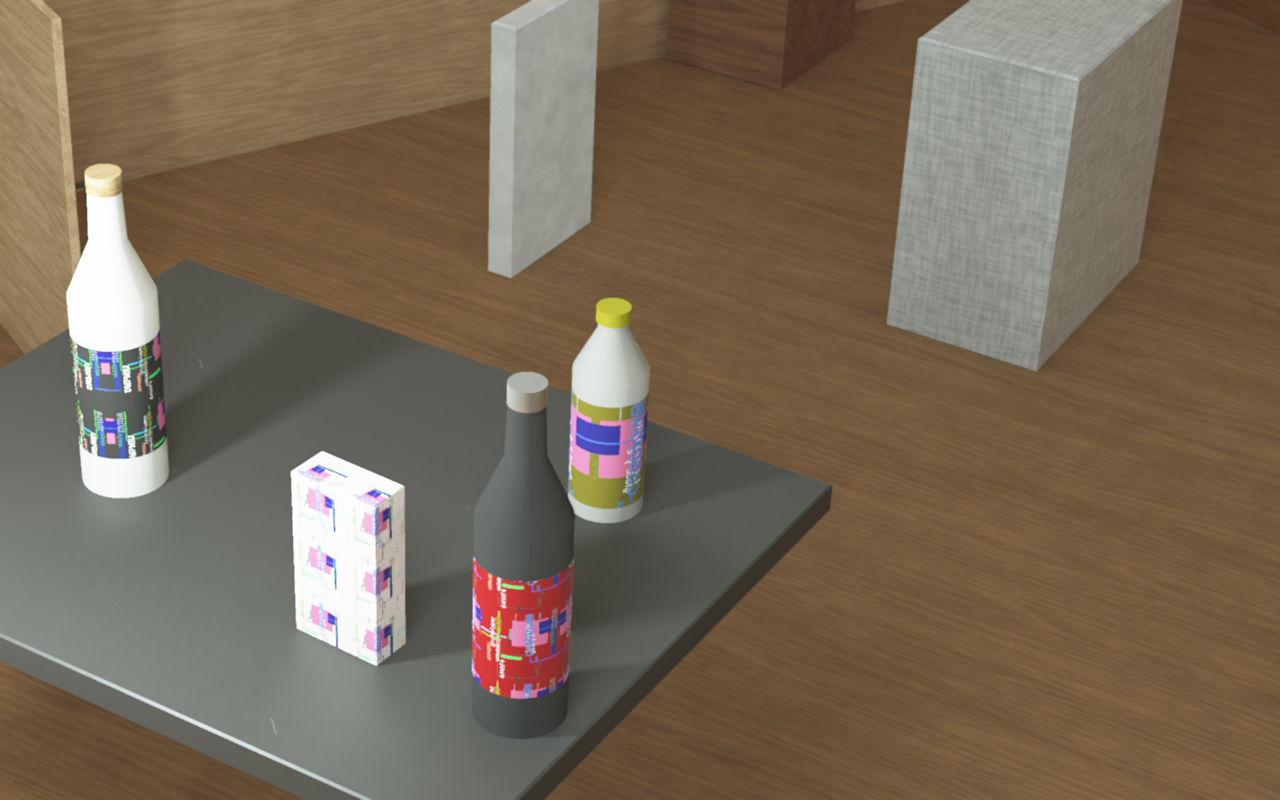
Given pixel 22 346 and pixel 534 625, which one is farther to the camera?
pixel 22 346

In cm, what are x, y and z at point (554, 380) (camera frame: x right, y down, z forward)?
(-13.4, -3.1, 387.7)

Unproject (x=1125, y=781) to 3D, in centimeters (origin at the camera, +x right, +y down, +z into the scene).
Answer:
(60.9, 47.9, 310.1)

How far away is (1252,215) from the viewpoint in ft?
14.716

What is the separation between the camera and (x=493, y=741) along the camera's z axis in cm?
192.1

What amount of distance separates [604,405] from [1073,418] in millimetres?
1864

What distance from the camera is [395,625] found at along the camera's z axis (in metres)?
1.999

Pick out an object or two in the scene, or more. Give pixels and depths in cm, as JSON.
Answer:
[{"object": "bottle", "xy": [522, 578], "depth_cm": 184.5}]

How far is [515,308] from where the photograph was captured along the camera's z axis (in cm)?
406.9

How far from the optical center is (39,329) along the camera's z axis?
376.4 centimetres

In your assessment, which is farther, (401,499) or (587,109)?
(587,109)

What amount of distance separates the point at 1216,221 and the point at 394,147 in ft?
4.937

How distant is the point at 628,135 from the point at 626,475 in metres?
2.556

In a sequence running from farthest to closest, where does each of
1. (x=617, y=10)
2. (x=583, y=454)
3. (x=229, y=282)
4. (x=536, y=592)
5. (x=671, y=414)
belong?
(x=617, y=10) > (x=671, y=414) > (x=229, y=282) > (x=583, y=454) > (x=536, y=592)

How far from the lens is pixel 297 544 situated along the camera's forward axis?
198.7 centimetres

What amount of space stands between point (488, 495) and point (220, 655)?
0.308 metres

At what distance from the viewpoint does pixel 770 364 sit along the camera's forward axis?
3.950 metres

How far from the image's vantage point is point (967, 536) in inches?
139.95
